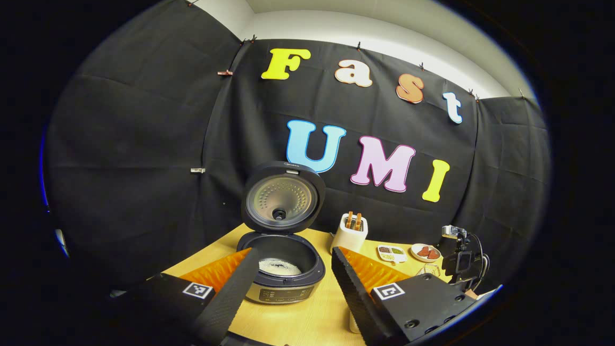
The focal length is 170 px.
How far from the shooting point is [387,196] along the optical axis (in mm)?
925

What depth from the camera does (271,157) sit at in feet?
3.216

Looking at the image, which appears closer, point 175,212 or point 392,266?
point 392,266

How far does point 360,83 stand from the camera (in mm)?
873

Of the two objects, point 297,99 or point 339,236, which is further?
point 297,99

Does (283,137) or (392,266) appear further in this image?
(283,137)

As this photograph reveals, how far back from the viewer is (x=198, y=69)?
2.161 ft

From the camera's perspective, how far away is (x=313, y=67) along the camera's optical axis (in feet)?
2.924

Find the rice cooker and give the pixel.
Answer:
(283, 286)

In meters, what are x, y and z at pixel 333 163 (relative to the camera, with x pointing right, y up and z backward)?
(0.146, 0.062, -0.942)

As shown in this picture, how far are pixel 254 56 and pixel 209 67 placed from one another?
357 mm

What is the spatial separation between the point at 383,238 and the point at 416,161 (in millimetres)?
579

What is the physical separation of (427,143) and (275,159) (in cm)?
94.3

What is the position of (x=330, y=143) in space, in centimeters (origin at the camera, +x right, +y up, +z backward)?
(12.9, 18.4, -93.3)

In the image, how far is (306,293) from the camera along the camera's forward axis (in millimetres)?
321

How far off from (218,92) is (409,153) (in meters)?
1.287

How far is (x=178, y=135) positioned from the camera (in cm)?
69.8

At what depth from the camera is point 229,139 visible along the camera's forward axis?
974mm
